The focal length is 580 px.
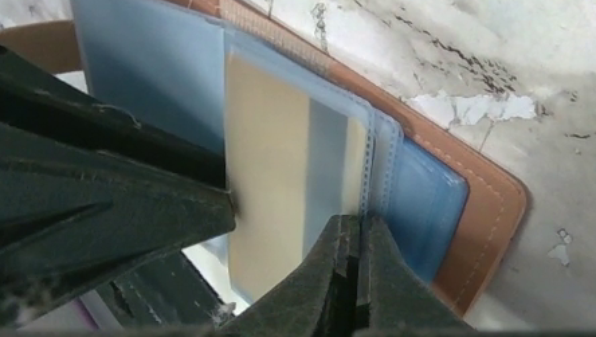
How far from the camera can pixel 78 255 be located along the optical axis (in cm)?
17.8

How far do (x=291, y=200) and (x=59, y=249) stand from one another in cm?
6.7

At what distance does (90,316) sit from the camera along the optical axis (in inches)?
16.65

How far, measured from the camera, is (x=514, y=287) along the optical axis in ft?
0.427

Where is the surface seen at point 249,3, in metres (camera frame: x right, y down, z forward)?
(-0.013, -0.045, 0.163)

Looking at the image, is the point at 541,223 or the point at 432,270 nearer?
the point at 541,223

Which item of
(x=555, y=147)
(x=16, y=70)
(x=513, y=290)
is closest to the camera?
(x=555, y=147)

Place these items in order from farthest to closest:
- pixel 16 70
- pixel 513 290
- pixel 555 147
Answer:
pixel 16 70, pixel 513 290, pixel 555 147

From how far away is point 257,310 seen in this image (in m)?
0.088

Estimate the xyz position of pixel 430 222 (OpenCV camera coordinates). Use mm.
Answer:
(32, 13, 136)

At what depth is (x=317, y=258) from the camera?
0.110 meters

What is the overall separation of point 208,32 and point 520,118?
0.094 meters

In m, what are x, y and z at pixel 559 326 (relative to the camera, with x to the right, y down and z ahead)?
(0.059, 0.036, 0.125)

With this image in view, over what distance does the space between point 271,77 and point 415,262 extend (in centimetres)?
6.0

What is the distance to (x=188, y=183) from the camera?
0.179 m

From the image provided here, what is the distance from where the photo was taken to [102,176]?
16.6 cm

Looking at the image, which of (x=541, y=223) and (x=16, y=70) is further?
(x=16, y=70)

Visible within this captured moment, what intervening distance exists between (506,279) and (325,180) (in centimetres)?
5.2

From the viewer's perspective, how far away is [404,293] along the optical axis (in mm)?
90

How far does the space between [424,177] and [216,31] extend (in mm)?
73

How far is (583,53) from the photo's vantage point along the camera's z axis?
9.7 centimetres

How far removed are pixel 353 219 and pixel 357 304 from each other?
49 mm

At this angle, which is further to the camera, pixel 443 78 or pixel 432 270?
pixel 432 270
